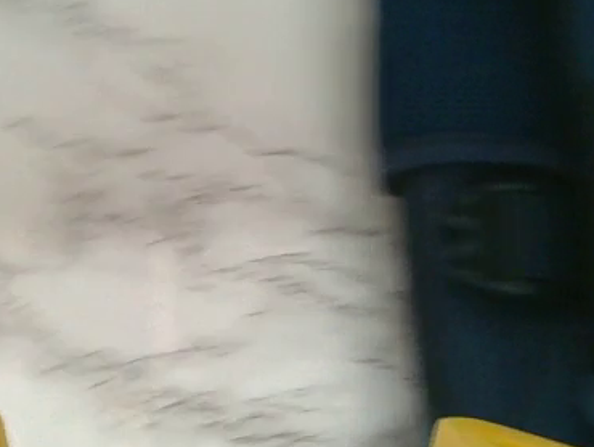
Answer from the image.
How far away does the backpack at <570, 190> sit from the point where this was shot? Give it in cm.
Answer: 18.0
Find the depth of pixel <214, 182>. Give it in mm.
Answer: 223
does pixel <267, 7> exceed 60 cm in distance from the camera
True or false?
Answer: False.
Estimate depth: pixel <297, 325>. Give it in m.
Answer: 0.214
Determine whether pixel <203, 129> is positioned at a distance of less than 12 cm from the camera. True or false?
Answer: False.
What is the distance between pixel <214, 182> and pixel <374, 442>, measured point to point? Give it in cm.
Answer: 10.3
